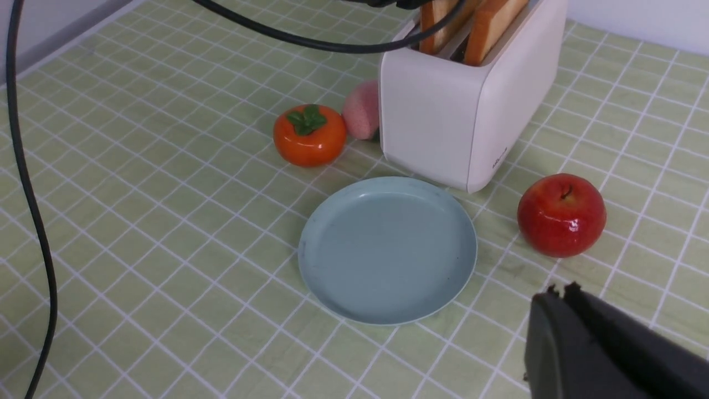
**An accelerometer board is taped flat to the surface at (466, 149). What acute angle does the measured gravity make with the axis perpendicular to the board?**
90 deg

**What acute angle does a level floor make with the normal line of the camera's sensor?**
49 deg

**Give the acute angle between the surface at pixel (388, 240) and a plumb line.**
88 deg

